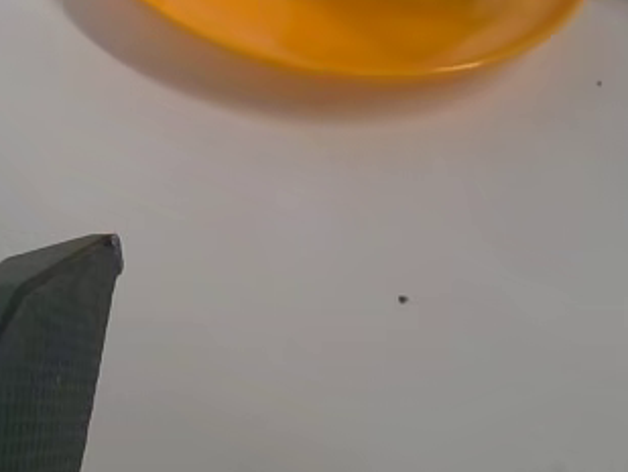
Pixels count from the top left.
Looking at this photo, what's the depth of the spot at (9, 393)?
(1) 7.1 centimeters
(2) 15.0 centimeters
(1)
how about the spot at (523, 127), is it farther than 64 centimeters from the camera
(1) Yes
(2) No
(2)
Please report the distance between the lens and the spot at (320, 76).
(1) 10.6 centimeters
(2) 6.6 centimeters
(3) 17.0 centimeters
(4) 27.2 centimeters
(4)
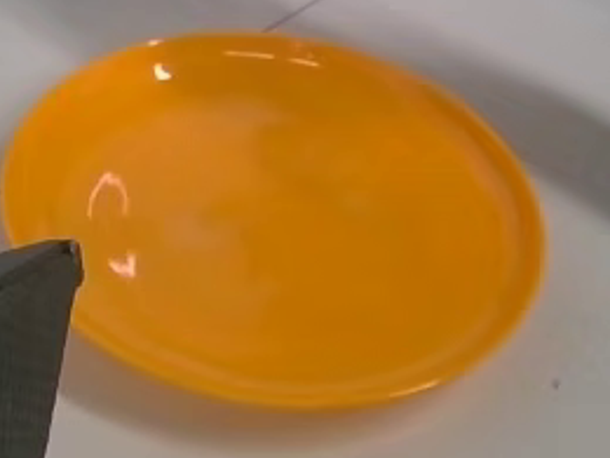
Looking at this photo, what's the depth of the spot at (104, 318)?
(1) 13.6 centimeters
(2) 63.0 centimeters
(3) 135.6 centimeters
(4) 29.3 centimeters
(4)
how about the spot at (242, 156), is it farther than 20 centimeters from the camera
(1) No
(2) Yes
(2)
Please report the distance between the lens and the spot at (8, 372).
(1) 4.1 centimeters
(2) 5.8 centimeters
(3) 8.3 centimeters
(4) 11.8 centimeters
(3)
